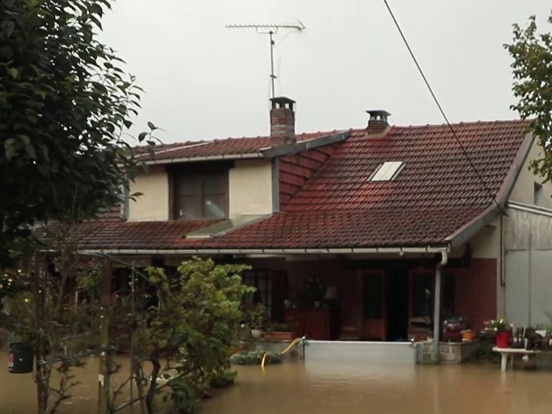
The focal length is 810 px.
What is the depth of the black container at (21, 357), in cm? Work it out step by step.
Opposite edges: (21, 341), (21, 373)
Physical size: about 29.1 cm
Size in pixels = 373 - 341 = 32 px
Distance = focal length * physical size / size in pixels = 810 * 29.1 / 32 = 736.6 cm
